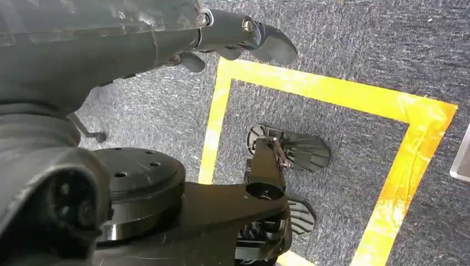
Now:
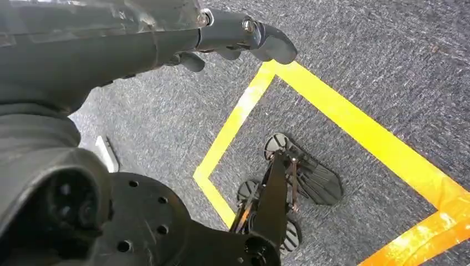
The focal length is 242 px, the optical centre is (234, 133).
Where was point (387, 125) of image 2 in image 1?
[337, 75]
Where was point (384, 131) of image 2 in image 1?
[337, 80]
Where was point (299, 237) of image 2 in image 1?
[312, 213]
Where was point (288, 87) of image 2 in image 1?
[246, 83]
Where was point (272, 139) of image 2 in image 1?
[251, 133]
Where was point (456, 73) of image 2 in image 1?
[365, 12]
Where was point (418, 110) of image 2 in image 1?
[353, 51]
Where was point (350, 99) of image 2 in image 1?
[299, 68]
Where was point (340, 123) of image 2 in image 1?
[300, 92]
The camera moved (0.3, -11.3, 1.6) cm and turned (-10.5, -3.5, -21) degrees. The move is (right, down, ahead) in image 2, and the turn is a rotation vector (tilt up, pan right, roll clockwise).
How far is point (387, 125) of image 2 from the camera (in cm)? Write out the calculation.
In image 1: (337, 75)
Lens distortion: small
Corrected for the turn = (337, 75) rotated by (10.5, 3.5, 21) degrees = (384, 72)
Parallax in y = 72 - 125 = -53 px
Pixels from centre = 72 - 133 = -61 px
Depth = (focal length * move down - pixels from centre * move ahead) / parallax = (242 * (-11.3) - (-61) * 1.6) / (-53) = (-2734.6 - (-97.6)) / (-53) = -2637 / (-53) = 49.8 cm
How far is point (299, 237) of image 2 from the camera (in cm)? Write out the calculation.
In image 1: (312, 213)
Lens distortion: small
Corrected for the turn = (312, 213) rotated by (10.5, 3.5, 21) degrees = (299, 192)
Parallax in y = 192 - 237 = -45 px
Pixels from centre = 192 - 133 = 59 px
Depth = (focal length * move down - pixels from centre * move ahead) / parallax = (242 * (-11.3) - 59 * 1.6) / (-45) = (-2734.6 - 94.4) / (-45) = -2829 / (-45) = 62.9 cm
